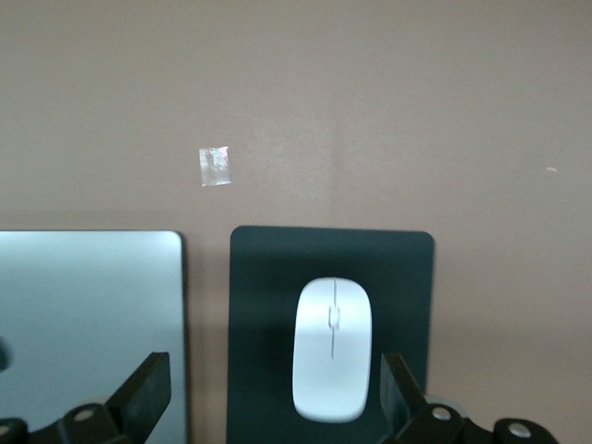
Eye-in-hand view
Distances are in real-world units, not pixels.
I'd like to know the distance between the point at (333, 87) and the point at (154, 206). about 171 millimetres
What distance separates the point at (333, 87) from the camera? about 278 millimetres
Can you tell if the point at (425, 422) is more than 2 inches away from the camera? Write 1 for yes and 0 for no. 1
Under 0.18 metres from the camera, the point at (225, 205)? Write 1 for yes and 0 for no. 0
